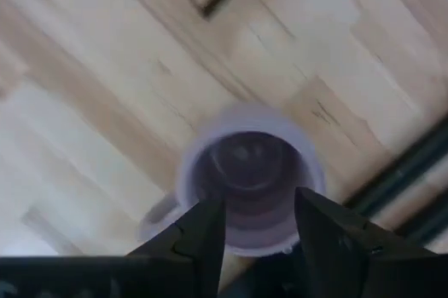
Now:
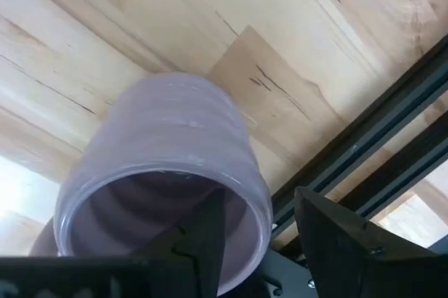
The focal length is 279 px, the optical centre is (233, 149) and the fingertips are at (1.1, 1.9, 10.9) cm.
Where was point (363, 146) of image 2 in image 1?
[407, 174]
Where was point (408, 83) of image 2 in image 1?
[443, 126]
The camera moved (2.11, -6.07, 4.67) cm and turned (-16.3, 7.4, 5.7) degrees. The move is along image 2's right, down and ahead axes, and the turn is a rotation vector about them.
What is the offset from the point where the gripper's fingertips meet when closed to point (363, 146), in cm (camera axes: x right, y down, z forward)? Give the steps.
Same point in image 1: (407, 174)
Lens distortion: small
Corrected for the turn = (407, 174) rotated by (16.3, -7.4, -5.7) degrees = (361, 80)
Disparity in y = 80 − 146 = -66 px
Pixels from centre = 80 − 149 = -69 px
Depth = (focal length × move down − pixels from centre × move ahead) ÷ disparity = (279 × (-6.07) − (-69) × 4.67) ÷ (-66) = (-1693.53 − (-322.23)) ÷ (-66) = -1371.3 ÷ (-66) = 20.8 cm
Right of the camera = (x − centre x) × depth ÷ focal length = (363 − 233) × 20.8 ÷ 279 = 9.7 cm
Down from the camera = (y − centre y) × depth ÷ focal length = (146 − 149) × 20.8 ÷ 279 = -0.2 cm
Offset = (right, down, depth) − fingertips = (9.7, -0.2, 20.8) − (1.1, 1.9, 10.9) = (8.6, -2.1, 9.9) cm
Is that point where the fingertips would close? no
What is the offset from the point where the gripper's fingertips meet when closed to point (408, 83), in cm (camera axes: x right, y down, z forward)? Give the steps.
Same point in image 1: (443, 126)
Lens distortion: small
Corrected for the turn = (443, 126) rotated by (16.3, -7.4, -5.7) degrees = (397, 28)
Disparity in y = 28 − 83 = -55 px
Pixels from centre = 28 − 149 = -121 px
Depth = (focal length × move down − pixels from centre × move ahead) ÷ disparity = (279 × (-6.07) − (-121) × 4.67) ÷ (-55) = (-1693.53 − (-565.07)) ÷ (-55) = -1128.46 ÷ (-55) = 20.5 cm
Right of the camera ≈ 13.0 cm
Down from the camera ≈ -5.0 cm
Offset = (right, down, depth) − fingertips = (13.0, -5.0, 20.5) − (1.1, 1.9, 10.9) = (11.9, -6.9, 9.6) cm
Is that point where the fingertips would close? no
